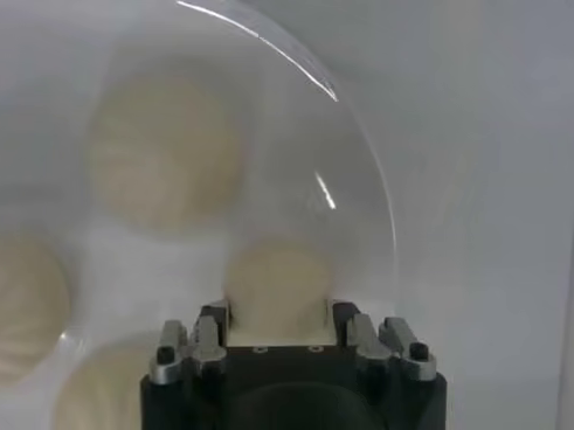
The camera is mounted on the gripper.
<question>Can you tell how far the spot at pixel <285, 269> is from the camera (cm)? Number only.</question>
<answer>23</answer>
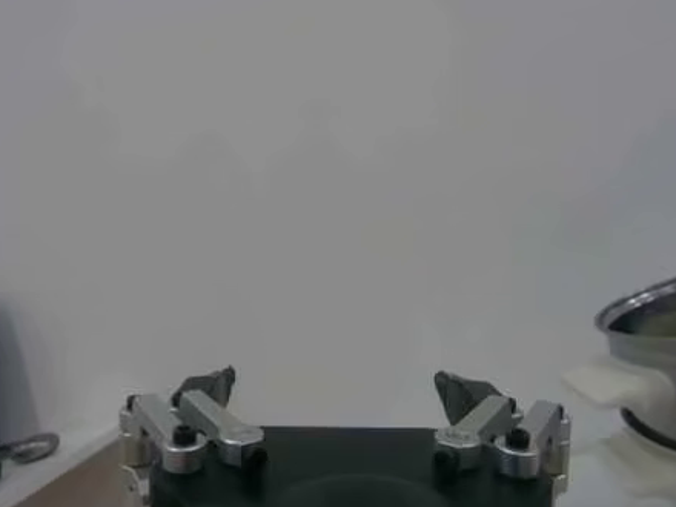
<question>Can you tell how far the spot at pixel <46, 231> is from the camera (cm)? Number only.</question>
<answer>80</answer>
